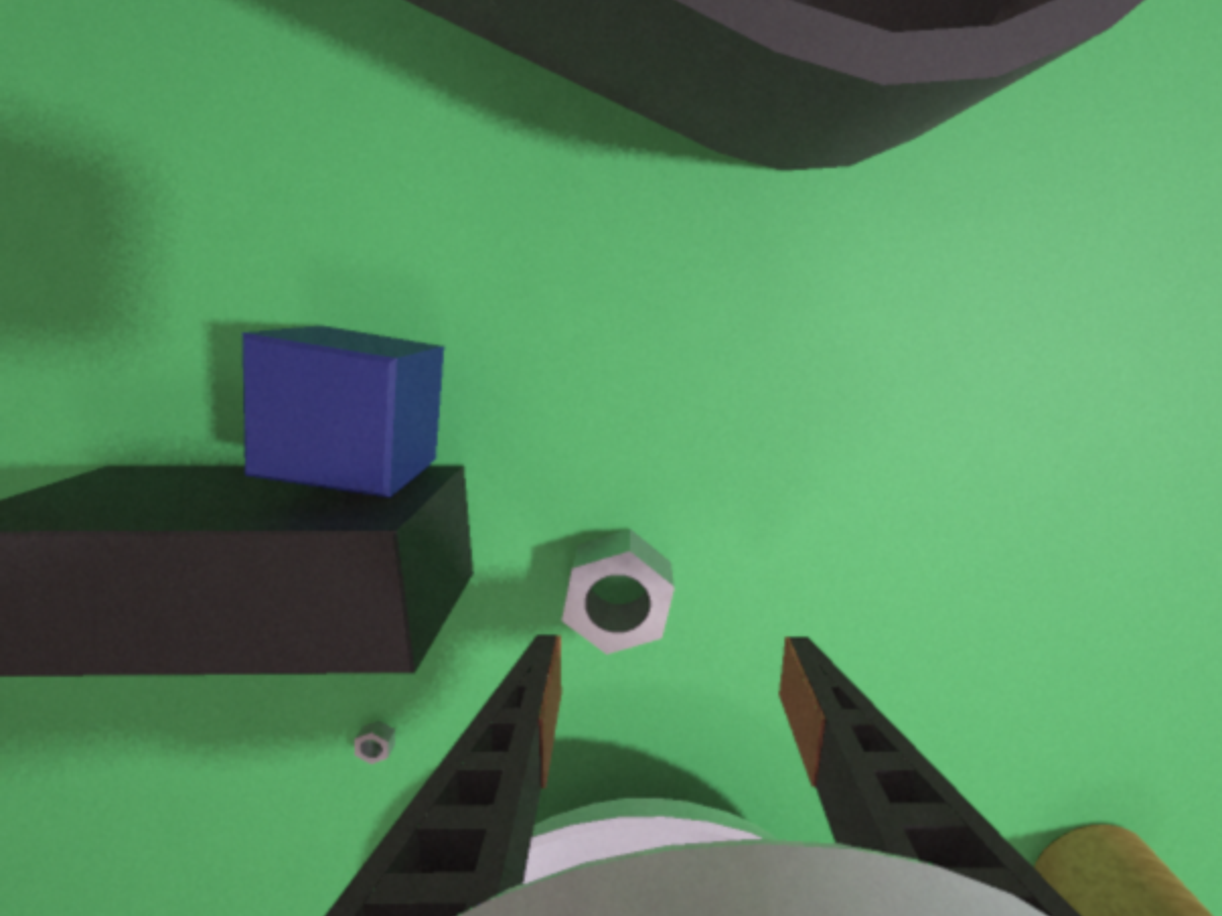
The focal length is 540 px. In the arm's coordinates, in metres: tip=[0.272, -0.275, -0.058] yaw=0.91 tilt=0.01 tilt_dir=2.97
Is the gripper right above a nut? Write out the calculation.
Nut: at (619, 617)
Spot straight below the gripper: (666, 612)
Offset right in the image ≈ -0.011 m
Offset up in the image ≈ -0.006 m
Image right, in the arm's axes = (cos(yaw), sin(yaw)) = (cos(0.91), sin(0.91)) = (0.614, 0.790)
Image up, in the arm's axes = (-sin(yaw), cos(yaw)) = (-0.790, 0.614)
Move = offset right · image right + offset up · image up = -0.011 · (0.614, 0.790) + (-0.006) · (-0.790, 0.614) = (-0.002, -0.012) m
Target = tip + move = (0.272, -0.275) + (-0.002, -0.012) = (0.270, -0.287) m
Length of the move = √((-0.002)² + (-0.012)²) = 0.012 m
Lined up (within 0.02 m)? 0.012 < 0.02, so yes
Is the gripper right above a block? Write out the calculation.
Block: at (339, 408)
Spot straight below the gripper: (666, 612)
Offset right in the image ≈ -0.067 m
Offset up in the image ≈ 0.053 m
Image right, in the arm's axes = (cos(yaw), sin(yaw)) = (cos(0.91), sin(0.91)) = (0.614, 0.790)
Image up, in the arm's axes = (-sin(yaw), cos(yaw)) = (-0.790, 0.614)
Move = offset right · image right + offset up · image up = -0.067 · (0.614, 0.790) + 0.053 · (-0.790, 0.614) = (-0.083, -0.020) m
Target = tip + move = (0.272, -0.275) + (-0.083, -0.020) = (0.189, -0.295) m
Length of the move = √((-0.083)² + (-0.020)²) = 0.085 m
Lined up (within 0.02 m)? 0.085 ≥ 0.02, so no
